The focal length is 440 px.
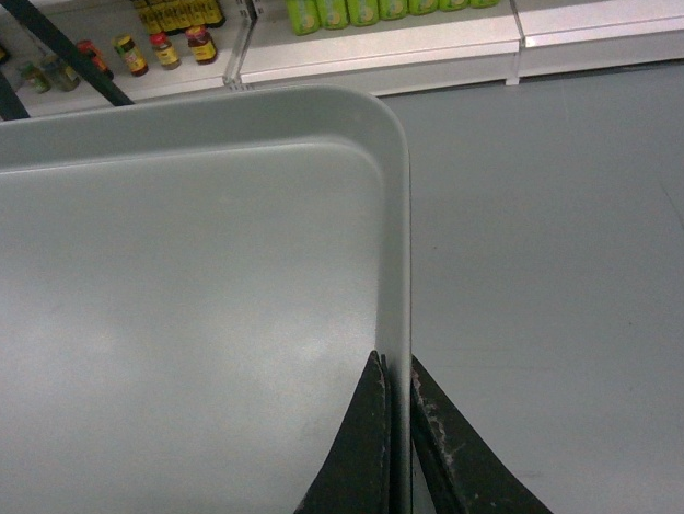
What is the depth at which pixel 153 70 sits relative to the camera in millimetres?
1552

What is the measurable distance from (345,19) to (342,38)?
0.219ft

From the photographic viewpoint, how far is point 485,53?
131.2 centimetres

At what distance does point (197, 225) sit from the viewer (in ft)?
0.419

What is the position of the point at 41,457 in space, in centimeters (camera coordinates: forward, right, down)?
(10.9, -7.5, 5.0)

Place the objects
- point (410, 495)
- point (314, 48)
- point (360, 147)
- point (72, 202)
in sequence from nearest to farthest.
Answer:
point (410, 495)
point (360, 147)
point (72, 202)
point (314, 48)

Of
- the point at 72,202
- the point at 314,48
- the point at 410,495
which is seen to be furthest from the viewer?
the point at 314,48

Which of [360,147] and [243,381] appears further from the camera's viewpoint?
[360,147]

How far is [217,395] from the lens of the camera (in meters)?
0.105

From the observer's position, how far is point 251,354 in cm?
10.6

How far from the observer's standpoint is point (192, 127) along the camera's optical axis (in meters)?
0.148

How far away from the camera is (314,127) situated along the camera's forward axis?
0.430 feet

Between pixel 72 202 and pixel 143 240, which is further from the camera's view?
pixel 72 202

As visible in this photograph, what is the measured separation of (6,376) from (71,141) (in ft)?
0.272

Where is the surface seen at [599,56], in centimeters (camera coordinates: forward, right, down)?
(129.9, 76.2, -59.4)

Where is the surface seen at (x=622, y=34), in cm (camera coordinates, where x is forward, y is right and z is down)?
(123.2, 78.6, -62.5)

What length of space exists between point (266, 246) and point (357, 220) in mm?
27

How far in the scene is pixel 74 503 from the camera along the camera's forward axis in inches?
4.16

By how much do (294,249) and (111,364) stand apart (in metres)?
0.056

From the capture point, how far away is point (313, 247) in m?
0.122

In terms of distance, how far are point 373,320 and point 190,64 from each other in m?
1.651

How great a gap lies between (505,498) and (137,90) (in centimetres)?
171.9

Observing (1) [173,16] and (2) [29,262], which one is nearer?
(2) [29,262]
